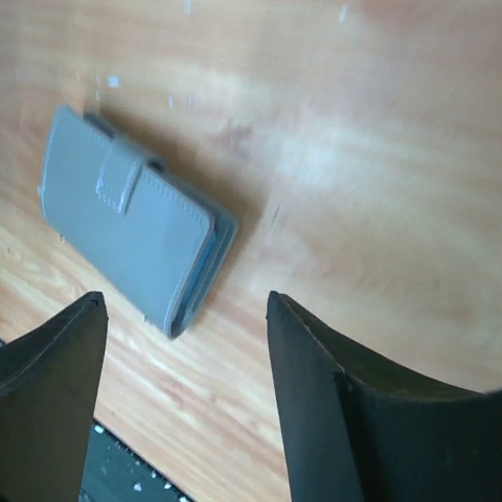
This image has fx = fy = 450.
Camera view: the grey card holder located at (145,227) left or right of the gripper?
left

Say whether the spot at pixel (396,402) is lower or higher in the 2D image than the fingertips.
lower

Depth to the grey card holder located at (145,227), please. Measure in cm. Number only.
19.6

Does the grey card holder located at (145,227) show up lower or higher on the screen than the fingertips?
higher

